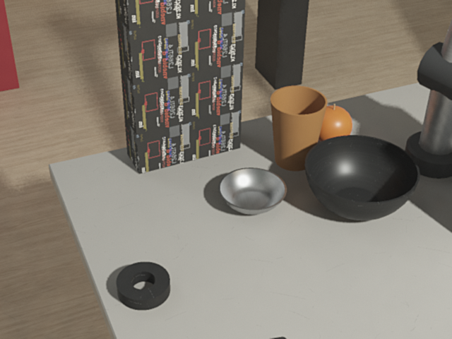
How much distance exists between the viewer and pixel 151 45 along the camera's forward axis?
104.9 centimetres

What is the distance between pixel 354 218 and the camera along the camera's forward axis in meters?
1.06

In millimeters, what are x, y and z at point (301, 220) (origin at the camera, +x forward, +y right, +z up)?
(1089, 112, -76)

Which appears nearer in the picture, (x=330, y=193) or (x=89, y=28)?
(x=330, y=193)

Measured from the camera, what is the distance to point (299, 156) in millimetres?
1163

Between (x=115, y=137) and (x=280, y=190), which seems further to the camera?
(x=115, y=137)

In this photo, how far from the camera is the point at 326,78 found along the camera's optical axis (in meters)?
3.17

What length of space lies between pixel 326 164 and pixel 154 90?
0.29m

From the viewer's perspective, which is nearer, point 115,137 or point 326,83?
point 115,137

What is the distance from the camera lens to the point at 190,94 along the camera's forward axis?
1126 mm

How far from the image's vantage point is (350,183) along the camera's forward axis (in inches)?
45.37

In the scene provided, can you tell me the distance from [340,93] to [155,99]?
206.9 cm

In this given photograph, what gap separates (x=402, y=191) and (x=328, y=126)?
174 mm

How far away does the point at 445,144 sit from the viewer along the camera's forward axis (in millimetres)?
1156

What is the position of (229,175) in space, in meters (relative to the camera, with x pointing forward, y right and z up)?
(1.128, 0.005, -0.009)

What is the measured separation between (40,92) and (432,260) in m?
2.32

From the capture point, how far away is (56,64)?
10.609 feet

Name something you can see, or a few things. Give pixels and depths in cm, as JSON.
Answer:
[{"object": "bowl", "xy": [252, 190], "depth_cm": 113.8}]
